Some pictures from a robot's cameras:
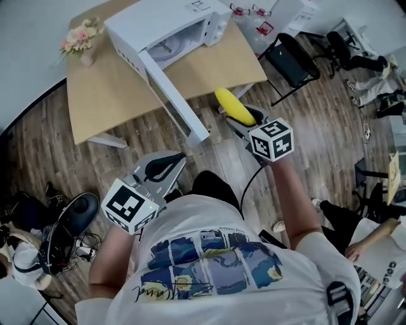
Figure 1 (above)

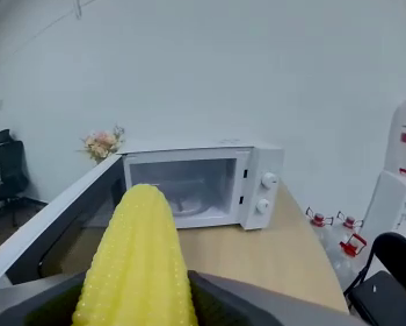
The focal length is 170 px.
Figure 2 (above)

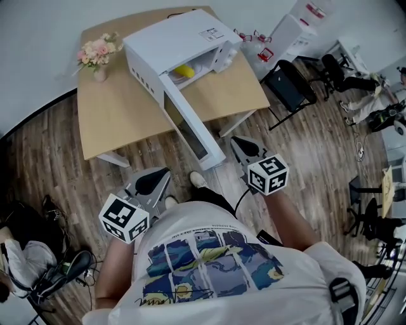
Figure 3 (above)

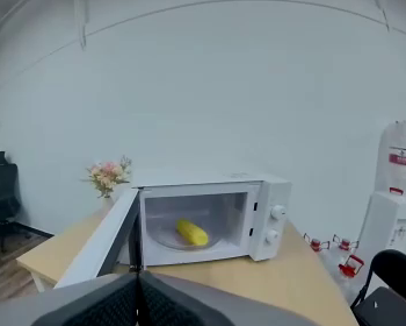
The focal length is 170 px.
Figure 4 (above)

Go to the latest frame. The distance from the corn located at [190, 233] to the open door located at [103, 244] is 14.2 inches.
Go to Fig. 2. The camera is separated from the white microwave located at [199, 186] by 28.0 inches.
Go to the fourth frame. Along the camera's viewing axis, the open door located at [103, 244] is 6.2 inches out.
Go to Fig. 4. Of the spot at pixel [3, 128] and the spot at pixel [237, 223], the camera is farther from the spot at pixel [3, 128].
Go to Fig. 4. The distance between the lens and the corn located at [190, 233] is 19.3 inches.
